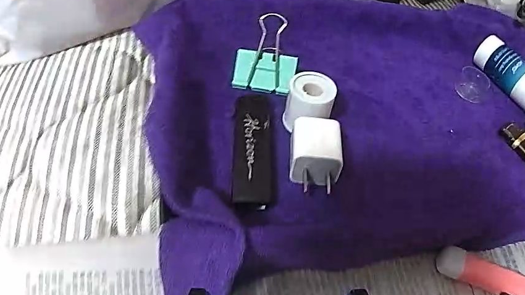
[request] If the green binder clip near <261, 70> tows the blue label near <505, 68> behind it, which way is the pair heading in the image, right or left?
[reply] left
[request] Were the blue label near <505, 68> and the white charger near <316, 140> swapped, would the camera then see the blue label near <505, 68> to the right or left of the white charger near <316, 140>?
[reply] left
